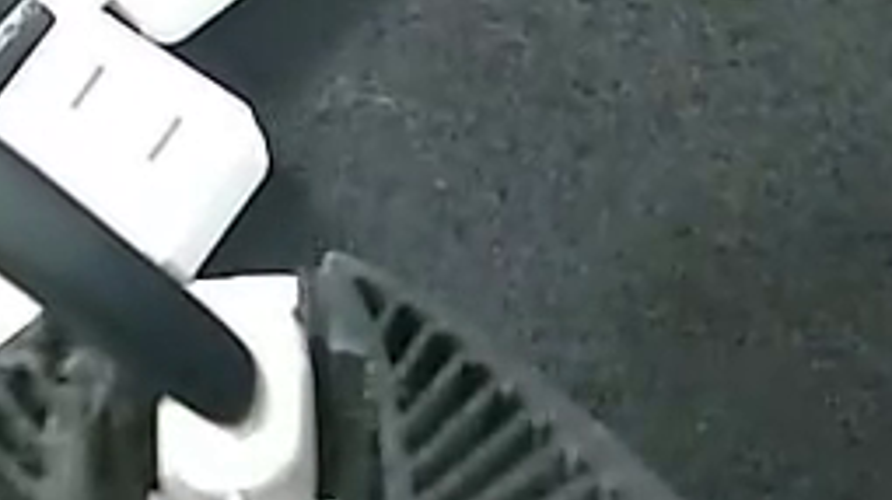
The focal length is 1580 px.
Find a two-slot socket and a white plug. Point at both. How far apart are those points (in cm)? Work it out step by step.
Two-slot socket: pixel (131, 138), depth ~ 18.7 cm
White plug: pixel (239, 494), depth ~ 11.5 cm
Difference in the image plane ~ 3.0 cm
Depth difference = 18.7 - 11.5 = 7.2 cm
Total distance = sqrt(difference in the image plane**2 + depth difference**2) = sqrt(3.0**2 + 7.2**2) = 7.8 cm
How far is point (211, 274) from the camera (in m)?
0.203
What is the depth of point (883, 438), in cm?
18.8
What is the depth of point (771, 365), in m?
0.193
